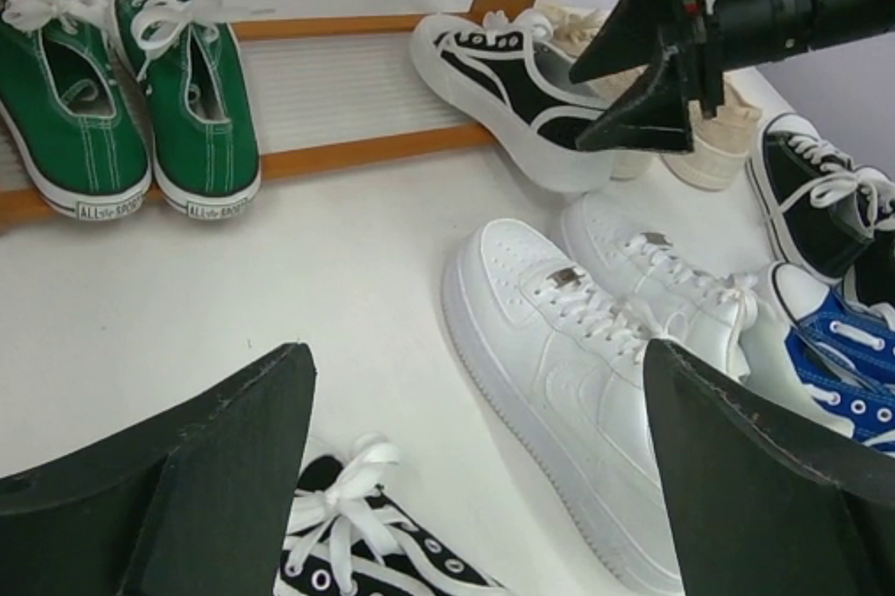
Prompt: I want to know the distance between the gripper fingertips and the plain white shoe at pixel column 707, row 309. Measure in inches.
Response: about 13.2 in

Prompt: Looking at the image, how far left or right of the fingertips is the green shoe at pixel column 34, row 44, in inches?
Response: left 10.8 in

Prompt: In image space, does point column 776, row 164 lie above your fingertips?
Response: yes

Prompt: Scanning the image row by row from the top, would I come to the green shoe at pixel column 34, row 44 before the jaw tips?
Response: yes

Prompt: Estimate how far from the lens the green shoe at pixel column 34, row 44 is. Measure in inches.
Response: about 16.6 in

